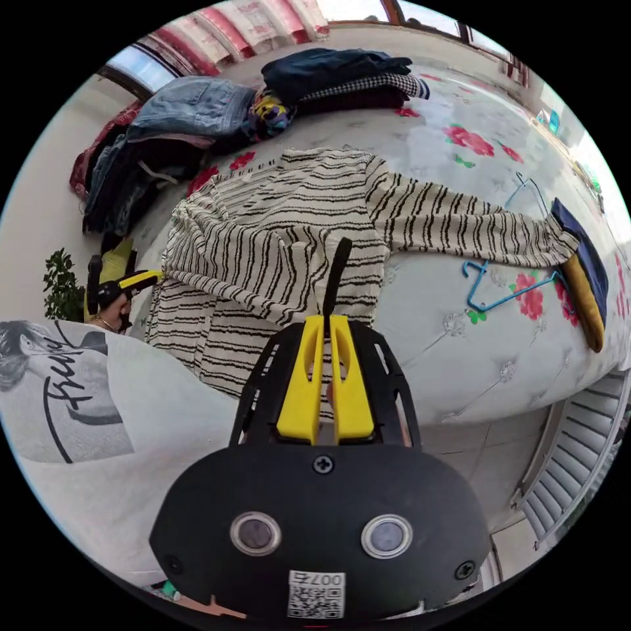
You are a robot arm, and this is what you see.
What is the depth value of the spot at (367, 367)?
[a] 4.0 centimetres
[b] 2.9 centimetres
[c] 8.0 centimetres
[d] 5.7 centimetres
c
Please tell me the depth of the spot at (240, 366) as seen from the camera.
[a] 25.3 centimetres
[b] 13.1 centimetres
a
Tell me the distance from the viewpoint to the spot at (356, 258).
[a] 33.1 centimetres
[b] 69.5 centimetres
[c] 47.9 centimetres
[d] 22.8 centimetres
d
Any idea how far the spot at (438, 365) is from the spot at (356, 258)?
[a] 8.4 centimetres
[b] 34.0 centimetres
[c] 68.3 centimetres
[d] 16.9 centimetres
d
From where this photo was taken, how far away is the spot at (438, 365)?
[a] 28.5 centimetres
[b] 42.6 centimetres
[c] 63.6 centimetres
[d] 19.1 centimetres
d
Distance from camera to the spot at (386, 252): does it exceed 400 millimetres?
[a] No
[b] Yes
a
